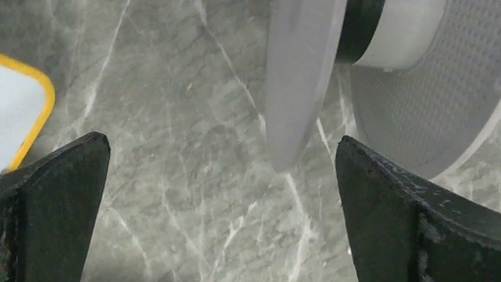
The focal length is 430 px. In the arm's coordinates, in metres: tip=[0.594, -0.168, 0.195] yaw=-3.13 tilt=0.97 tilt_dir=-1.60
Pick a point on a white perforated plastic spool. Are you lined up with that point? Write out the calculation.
White perforated plastic spool: pixel (428, 107)
Going straight down, the gripper lands at: (218, 132)
Gap right in the image ~ 0.090 m
Gap up in the image ~ 0.014 m
Image right, in the arm's axes = (cos(yaw), sin(yaw)) = (cos(-3.13), sin(-3.13)) = (-1.000, -0.012)
Image up, in the arm's axes = (-sin(yaw), cos(yaw)) = (0.012, -1.000)
Move = gap right * image right + gap up * image up = 0.090 * (-1.000, -0.012) + 0.014 * (0.012, -1.000) = (-0.090, -0.015) m
Target = tip + move = (0.594, -0.168) + (-0.090, -0.015) = (0.504, -0.183) m
Length of the move = sqrt((-0.090)**2 + (-0.015)**2) = 0.091 m
Lined up (within 0.02 m)? 0.091 >= 0.02, so no
